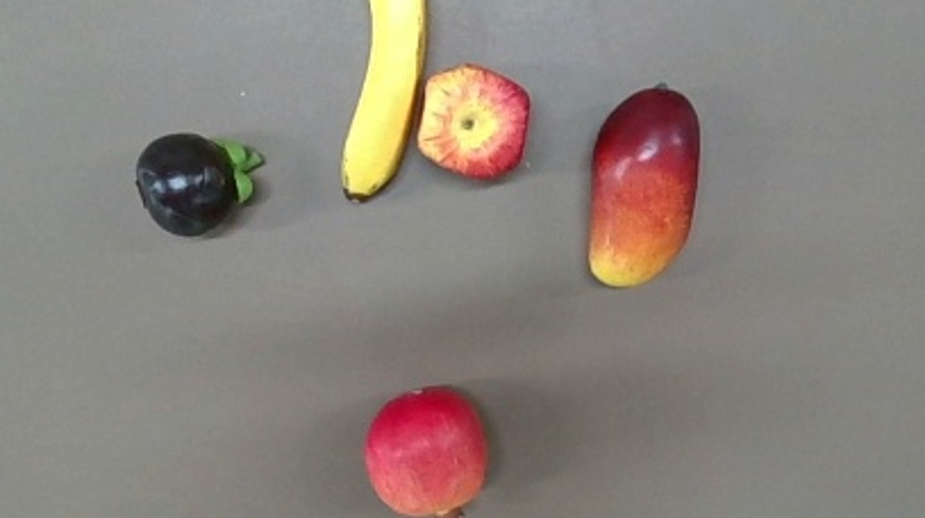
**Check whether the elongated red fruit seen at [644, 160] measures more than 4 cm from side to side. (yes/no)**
Yes

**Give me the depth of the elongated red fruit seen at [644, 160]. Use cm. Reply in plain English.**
The depth of the elongated red fruit seen at [644, 160] is 50.9 cm.

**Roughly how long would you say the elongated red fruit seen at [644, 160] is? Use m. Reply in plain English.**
The maximum extent of the elongated red fruit seen at [644, 160] is roughly 0.115 m.

